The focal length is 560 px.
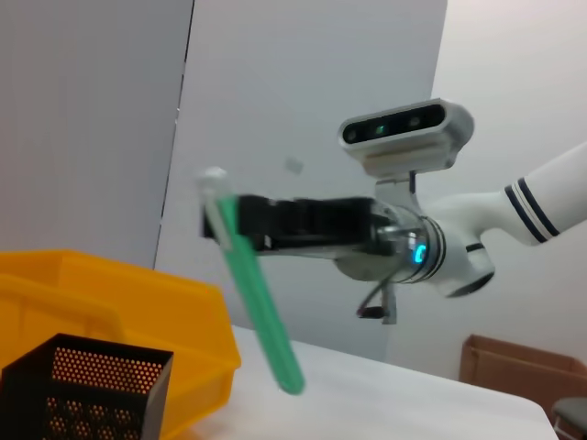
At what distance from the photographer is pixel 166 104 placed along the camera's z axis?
87.7 centimetres

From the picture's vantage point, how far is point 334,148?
0.906 metres

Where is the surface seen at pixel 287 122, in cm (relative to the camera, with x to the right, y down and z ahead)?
(0.0, -16.4, 90.8)

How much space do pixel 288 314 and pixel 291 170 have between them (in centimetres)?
23.8

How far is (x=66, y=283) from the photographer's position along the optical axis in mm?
561

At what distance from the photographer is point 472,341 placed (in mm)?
2725

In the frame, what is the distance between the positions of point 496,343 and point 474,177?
81.9 centimetres

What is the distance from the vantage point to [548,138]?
255.8 cm

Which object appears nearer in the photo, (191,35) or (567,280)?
(191,35)

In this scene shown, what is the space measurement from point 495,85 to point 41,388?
2.619m

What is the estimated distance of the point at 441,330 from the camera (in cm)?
279.8

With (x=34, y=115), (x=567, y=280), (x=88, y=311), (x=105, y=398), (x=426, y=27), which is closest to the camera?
(x=105, y=398)

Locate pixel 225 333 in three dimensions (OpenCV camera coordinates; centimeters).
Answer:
(-5.5, 9.8, 49.5)

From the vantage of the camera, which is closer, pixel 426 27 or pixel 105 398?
pixel 105 398

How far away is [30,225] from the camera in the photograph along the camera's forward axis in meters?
0.631

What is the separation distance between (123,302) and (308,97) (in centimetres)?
50.1

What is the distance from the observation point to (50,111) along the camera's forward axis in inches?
24.86

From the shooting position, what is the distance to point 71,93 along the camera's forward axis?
2.168 ft

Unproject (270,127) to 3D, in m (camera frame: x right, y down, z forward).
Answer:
(-0.028, -0.155, 0.909)

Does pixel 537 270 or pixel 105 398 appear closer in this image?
pixel 105 398

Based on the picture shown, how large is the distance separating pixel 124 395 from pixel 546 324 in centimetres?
286.8

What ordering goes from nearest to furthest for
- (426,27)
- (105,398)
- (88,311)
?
(105,398), (88,311), (426,27)

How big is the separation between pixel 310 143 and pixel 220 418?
0.507 m
